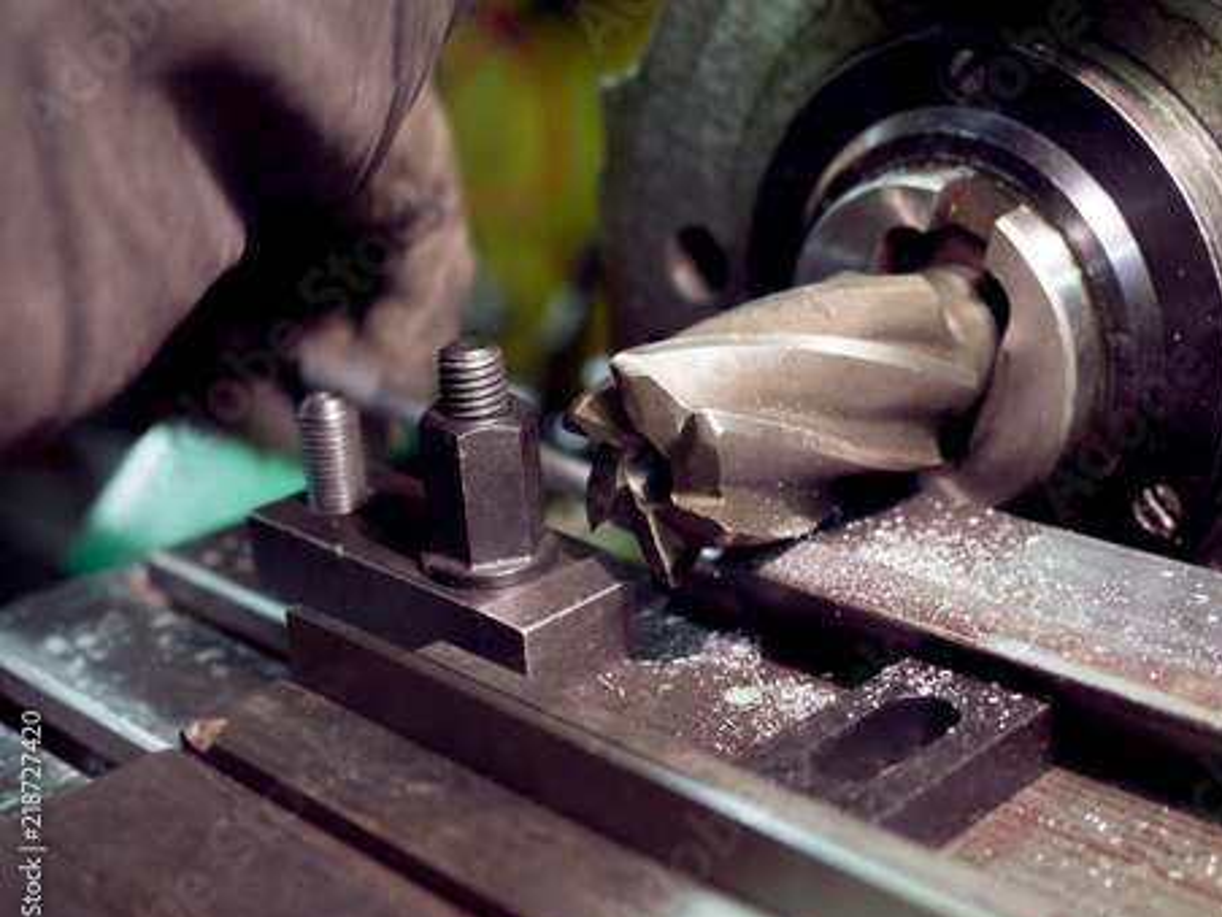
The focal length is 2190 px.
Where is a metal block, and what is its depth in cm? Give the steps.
Pixel: (428, 609)
Opposite edges: (252, 536), (631, 634)
Apparent span = √((631 − 252)² + (634 − 536)²) = 391 px
Actual span ≈ 8.1 cm
Distance from the camera = focal length × actual span ÷ apparent span = 2190 × 8.1 ÷ 391 = 45.4 cm
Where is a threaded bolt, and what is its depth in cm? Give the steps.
Pixel: (333, 455)
Opposite edges: (323, 393), (341, 512)
Apparent span = √((341 − 323)² + (512 − 393)²) = 120 px
Actual span ≈ 2.7 cm
Distance from the camera = focal length × actual span ÷ apparent span = 2190 × 2.7 ÷ 120 = 49.3 cm
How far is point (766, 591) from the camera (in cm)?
45.3
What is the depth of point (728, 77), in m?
0.544
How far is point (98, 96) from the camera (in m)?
0.364
